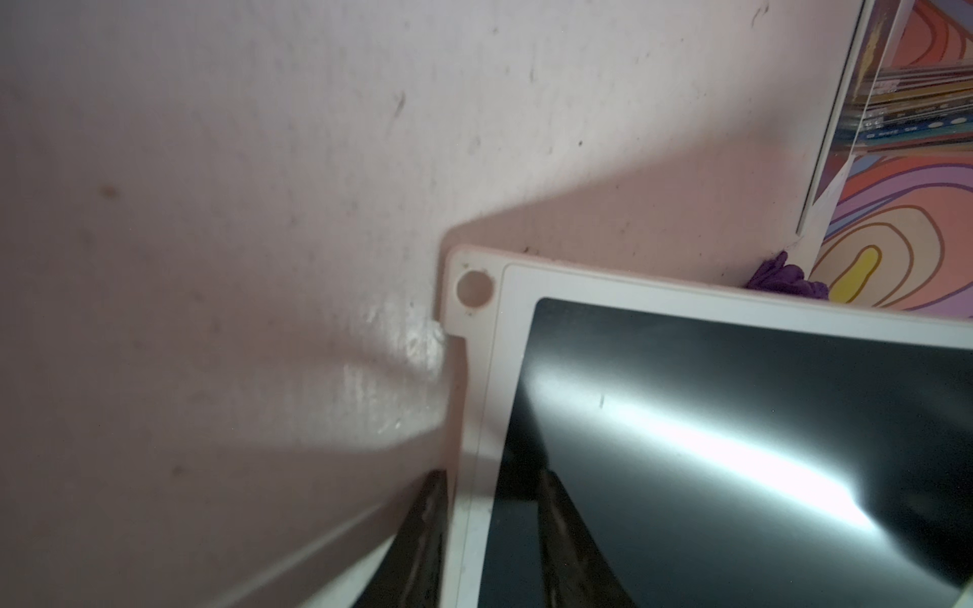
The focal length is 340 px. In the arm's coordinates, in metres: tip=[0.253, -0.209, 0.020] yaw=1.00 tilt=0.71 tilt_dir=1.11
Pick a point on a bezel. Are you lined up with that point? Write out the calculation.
Bezel: at (474, 421)
Going straight down, the gripper lands at: (487, 492)
Error right in the image ≈ -0.004 m
Error up in the image ≈ 0.026 m
Image right, in the arm's axes = (cos(yaw), sin(yaw)) = (cos(1.00), sin(1.00)) = (0.540, 0.841)
Image up, in the arm's axes = (-sin(yaw), cos(yaw)) = (-0.841, 0.540)
Move = error right × image right + error up × image up = -0.004 × (0.540, 0.841) + 0.026 × (-0.841, 0.540) = (-0.024, 0.011) m
New position = tip + move = (0.253, -0.209) + (-0.024, 0.011) = (0.229, -0.198) m
Distance to move = √((-0.024)² + 0.011²) = 0.026 m
Lined up (within 0.02 m)? 0.026 ≥ 0.02, so no
